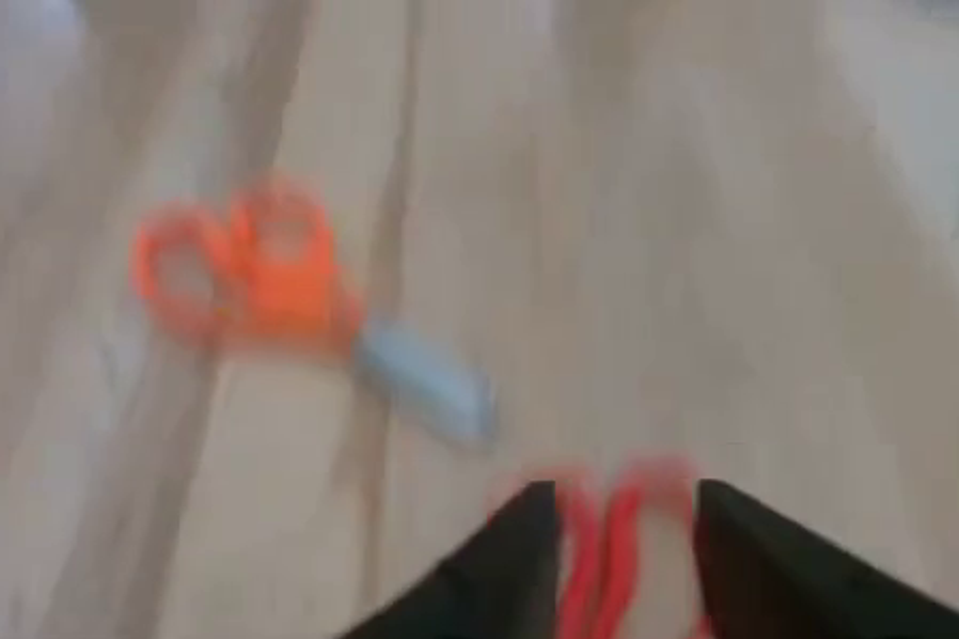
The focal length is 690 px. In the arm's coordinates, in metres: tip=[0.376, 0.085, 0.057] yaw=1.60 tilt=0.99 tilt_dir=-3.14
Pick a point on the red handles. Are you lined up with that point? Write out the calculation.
Red handles: at (607, 588)
Spot straight below the gripper: (593, 631)
Gap right in the picture ≈ 0.004 m
Gap up in the picture ≈ 0.010 m
Picture right, in the arm's axes = (cos(yaw), sin(yaw)) = (cos(1.60), sin(1.60)) = (-0.029, 1.000)
Picture up, in the arm's axes = (-sin(yaw), cos(yaw)) = (-1.000, -0.029)
Move = gap right * picture right + gap up * picture up = 0.004 * (-0.029, 1.000) + 0.010 * (-1.000, -0.029) = (-0.010, 0.004) m
Goal = tip + move = (0.376, 0.085) + (-0.010, 0.004) = (0.366, 0.089) m
Length of the move = sqrt((-0.010)^2 + 0.004^2) = 0.011 m
Lined up (within 0.02 m)? 0.011 < 0.02, so yes
